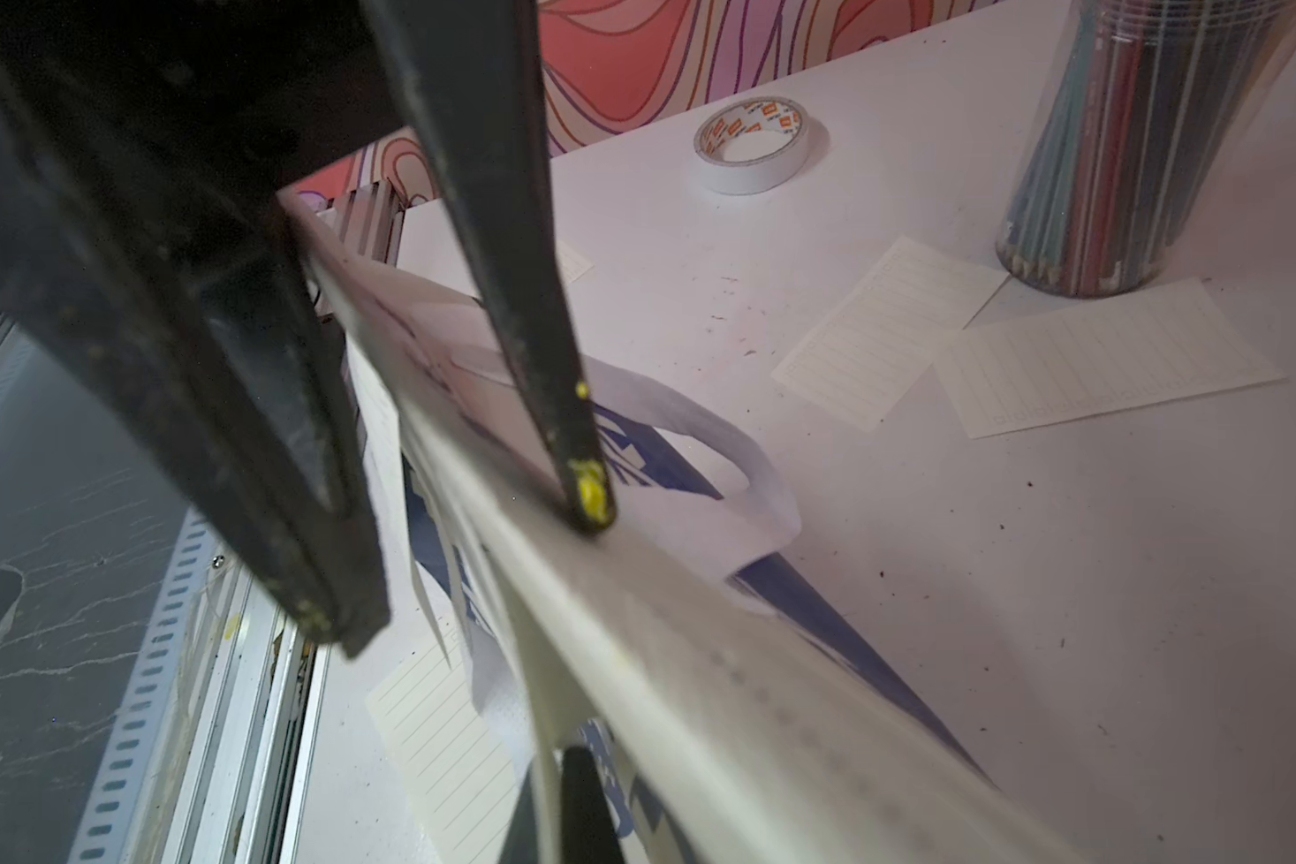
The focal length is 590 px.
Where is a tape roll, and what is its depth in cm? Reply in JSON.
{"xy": [758, 116], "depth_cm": 51.9}
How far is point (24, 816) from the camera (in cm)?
37.2
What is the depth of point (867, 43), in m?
0.611
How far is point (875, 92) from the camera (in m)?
0.517
